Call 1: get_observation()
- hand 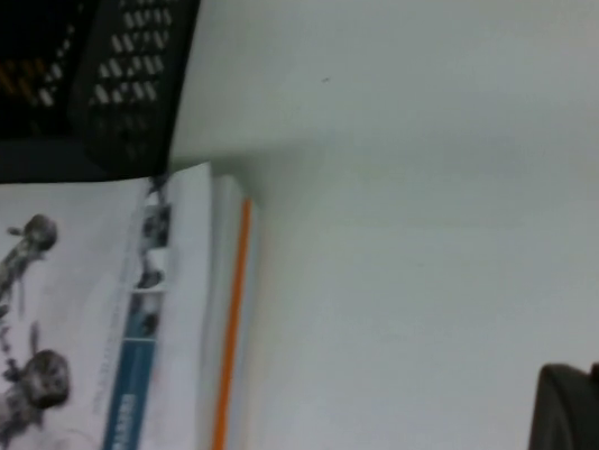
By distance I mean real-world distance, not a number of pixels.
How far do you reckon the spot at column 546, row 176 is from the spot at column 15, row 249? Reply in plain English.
The segment joining the spot at column 546, row 176 and the spot at column 15, row 249 has a length of 31.7 centimeters.
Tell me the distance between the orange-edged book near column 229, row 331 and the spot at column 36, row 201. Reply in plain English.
The 3D distance between the orange-edged book near column 229, row 331 and the spot at column 36, row 201 comes to 15.9 centimeters.
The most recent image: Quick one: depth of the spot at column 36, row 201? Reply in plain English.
The spot at column 36, row 201 sits 43.2 centimeters from the camera.
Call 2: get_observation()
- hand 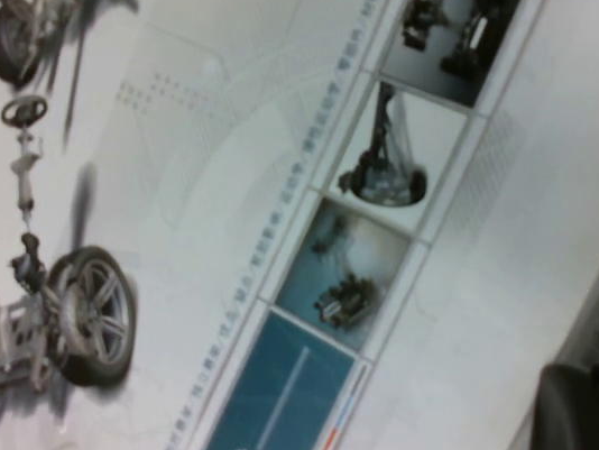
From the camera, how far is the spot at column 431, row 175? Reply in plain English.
The distance from the camera to the spot at column 431, row 175 comes out to 14.3 centimeters.
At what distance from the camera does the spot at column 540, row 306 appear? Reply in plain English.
From the viewpoint of this photo, the spot at column 540, row 306 is 13.1 centimeters away.
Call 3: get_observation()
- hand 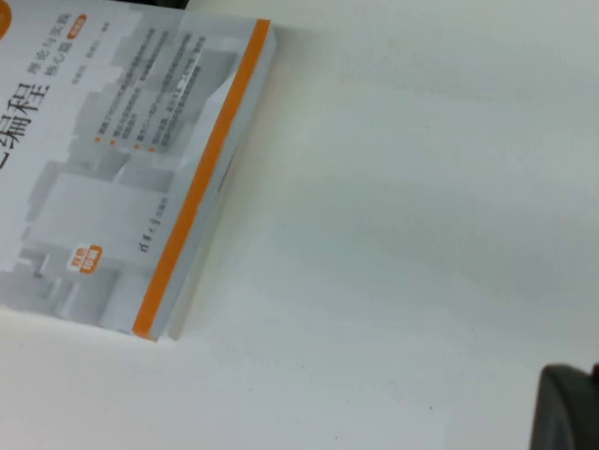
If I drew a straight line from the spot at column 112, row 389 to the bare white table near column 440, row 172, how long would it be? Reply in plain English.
The straight-line distance between the spot at column 112, row 389 and the bare white table near column 440, row 172 is 19.5 centimeters.
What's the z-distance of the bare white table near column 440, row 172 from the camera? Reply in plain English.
The photo places the bare white table near column 440, row 172 at a depth of 35.5 centimeters.
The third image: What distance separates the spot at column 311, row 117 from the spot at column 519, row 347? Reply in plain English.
The straight-line distance between the spot at column 311, row 117 and the spot at column 519, row 347 is 16.8 centimeters.
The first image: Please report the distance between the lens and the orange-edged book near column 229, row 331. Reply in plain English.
Measured from the camera, the orange-edged book near column 229, row 331 is 36.8 centimeters away.
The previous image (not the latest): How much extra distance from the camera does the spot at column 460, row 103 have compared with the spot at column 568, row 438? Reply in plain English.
Depth-wise, the spot at column 460, row 103 exceeds the spot at column 568, row 438 by 4.8 centimeters.
